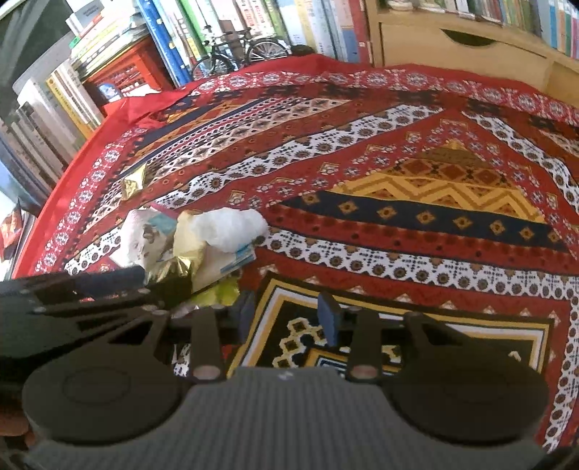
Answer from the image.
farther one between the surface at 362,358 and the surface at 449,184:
The surface at 449,184
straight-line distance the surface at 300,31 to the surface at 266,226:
34 centimetres
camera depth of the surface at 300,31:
34 centimetres
